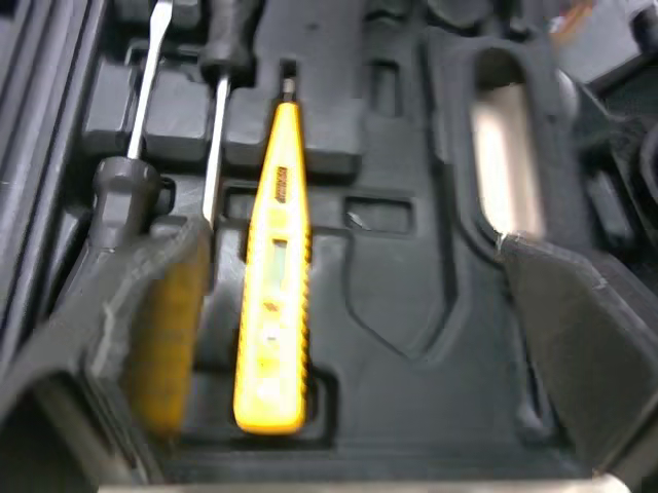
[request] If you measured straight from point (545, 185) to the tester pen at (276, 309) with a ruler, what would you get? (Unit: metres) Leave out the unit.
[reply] 0.112
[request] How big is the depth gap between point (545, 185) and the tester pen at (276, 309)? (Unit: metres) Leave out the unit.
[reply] 0.031
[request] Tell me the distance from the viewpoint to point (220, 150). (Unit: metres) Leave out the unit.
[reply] 0.147
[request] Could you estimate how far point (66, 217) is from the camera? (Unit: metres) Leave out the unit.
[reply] 0.129
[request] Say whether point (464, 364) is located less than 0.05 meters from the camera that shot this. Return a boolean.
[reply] false
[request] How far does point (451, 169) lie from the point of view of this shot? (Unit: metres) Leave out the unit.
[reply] 0.155
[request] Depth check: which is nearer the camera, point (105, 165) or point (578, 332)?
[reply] point (578, 332)
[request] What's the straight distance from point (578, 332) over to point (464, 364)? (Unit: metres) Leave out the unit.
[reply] 0.062
